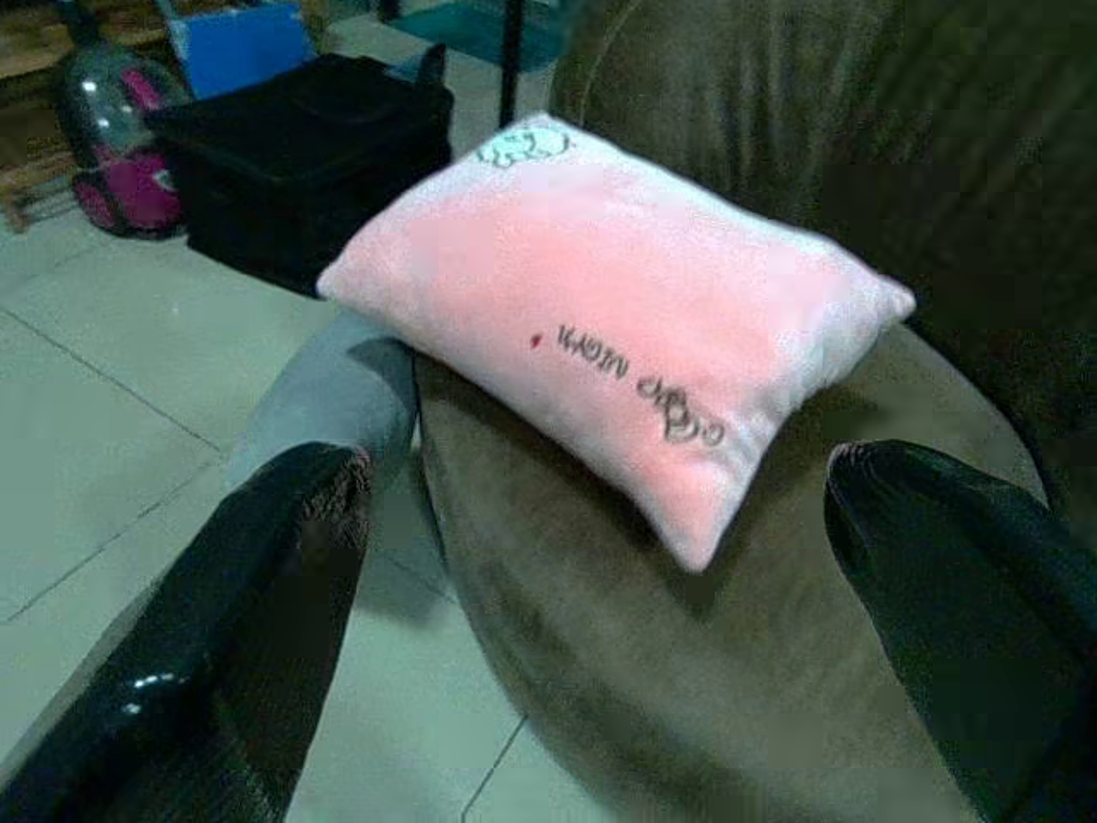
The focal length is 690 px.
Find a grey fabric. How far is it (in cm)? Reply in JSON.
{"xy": [345, 393], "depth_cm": 63.4}
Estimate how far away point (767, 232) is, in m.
0.504
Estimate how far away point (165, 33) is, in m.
1.265
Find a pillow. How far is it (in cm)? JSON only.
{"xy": [653, 321], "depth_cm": 45.2}
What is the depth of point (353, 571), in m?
0.099
